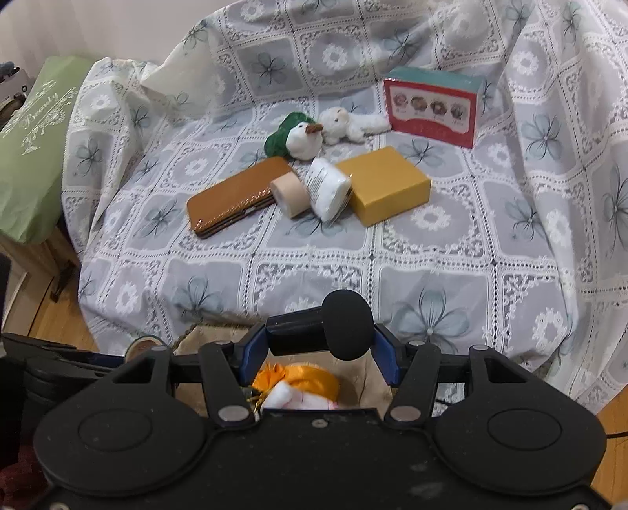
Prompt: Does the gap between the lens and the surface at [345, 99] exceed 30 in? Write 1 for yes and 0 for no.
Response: 0

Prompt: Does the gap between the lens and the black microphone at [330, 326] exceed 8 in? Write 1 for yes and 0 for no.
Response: 0

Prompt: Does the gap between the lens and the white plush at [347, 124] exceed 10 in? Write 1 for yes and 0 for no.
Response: 1

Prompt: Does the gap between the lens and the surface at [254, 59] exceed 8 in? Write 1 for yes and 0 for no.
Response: 1

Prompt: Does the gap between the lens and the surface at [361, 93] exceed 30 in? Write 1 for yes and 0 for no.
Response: 0

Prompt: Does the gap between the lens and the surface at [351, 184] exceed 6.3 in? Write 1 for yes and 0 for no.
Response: 1

